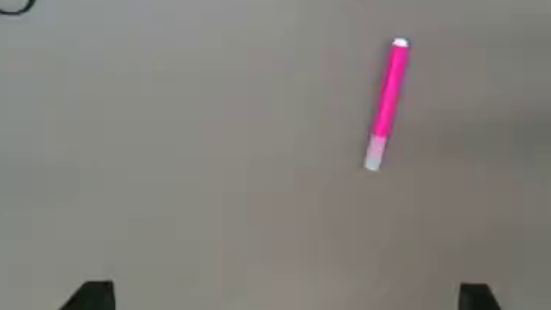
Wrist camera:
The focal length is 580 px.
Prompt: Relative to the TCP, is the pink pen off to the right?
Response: Yes.

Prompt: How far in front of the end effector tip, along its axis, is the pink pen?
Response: Roughly 412 millimeters.

